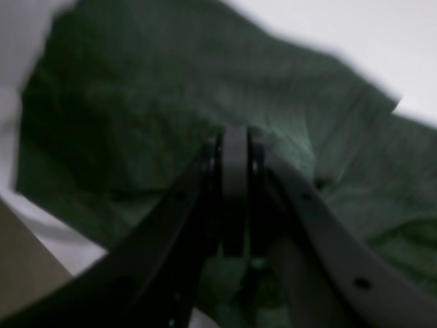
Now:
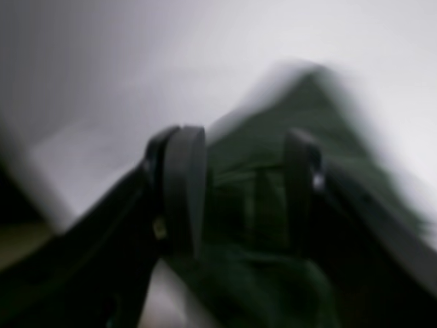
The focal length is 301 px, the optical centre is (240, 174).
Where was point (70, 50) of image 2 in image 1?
out of view
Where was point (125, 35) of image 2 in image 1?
out of view
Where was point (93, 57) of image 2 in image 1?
out of view
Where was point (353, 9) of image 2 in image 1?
out of view
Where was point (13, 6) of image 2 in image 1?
out of view
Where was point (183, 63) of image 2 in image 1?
out of view
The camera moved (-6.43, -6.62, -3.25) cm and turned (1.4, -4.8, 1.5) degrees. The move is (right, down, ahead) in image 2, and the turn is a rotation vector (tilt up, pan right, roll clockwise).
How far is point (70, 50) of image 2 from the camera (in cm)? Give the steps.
Same point in image 1: out of view, so can't triangulate
Depth ≈ 33.5 cm
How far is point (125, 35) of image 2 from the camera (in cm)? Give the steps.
Same point in image 1: out of view, so can't triangulate
Depth ≈ 31.5 cm
